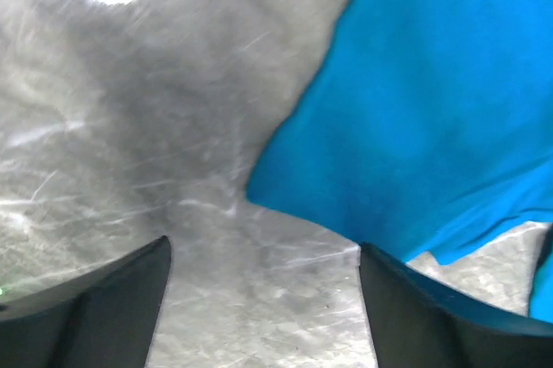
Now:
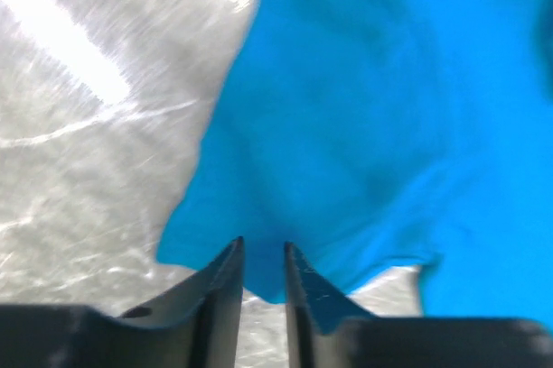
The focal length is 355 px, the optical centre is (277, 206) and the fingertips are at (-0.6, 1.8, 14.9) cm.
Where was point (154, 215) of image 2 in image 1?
[250, 128]
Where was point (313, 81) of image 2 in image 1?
out of view
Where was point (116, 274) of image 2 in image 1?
[188, 208]
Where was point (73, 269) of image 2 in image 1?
[135, 198]
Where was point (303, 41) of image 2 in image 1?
out of view
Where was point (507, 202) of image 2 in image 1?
out of view
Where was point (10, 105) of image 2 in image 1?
out of view
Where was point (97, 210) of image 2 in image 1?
[173, 116]
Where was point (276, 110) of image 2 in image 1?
out of view
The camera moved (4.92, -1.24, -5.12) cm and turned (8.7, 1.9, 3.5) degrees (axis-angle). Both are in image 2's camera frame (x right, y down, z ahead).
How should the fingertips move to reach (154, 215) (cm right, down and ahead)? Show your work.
Match in image 1: (250, 128)
Lens distortion: small
Without the rotation = (250, 128) rotated by (-8.7, -1.9, -3.5) degrees = (236, 185)
Disparity in x = 236 - 154 = 82 px
Pixels from centre = 236 - 277 = -41 px
Depth = (focal length * move right - pixels from centre * move ahead) / disparity = (355 * 4.92 - (-41) * (-5.12)) / 82 = (1746.6 - 209.92) / 82 = 1536.68 / 82 = 18.7 cm
Right of the camera = (x - centre x) * depth / focal length = (154 - 277) * 18.7 / 355 = -6.5 cm
Down from the camera = (y - centre y) * depth / focal length = (215 - 206) * 18.7 / 355 = 0.5 cm
From the fingertips = (right, down, depth) - fingertips = (-6.5, 0.5, 18.7) - (-0.6, 1.8, 14.9) = (-5.9, -1.3, 3.8) cm
Between the fingers? no
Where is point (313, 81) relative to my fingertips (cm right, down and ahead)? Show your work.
Match in image 1: out of view, so can't triangulate
Depth ≈ 16.9 cm
Right of the camera = (x - centre x) * depth / focal length = (313 - 277) * 16.9 / 355 = 1.7 cm
Down from the camera = (y - centre y) * depth / focal length = (81 - 206) * 16.9 / 355 = -6.0 cm
From the fingertips = (right, down, depth) - fingertips = (1.7, -6.0, 16.9) - (-0.6, 1.8, 14.9) = (2.3, -7.8, 2.0) cm
Between the fingers? no
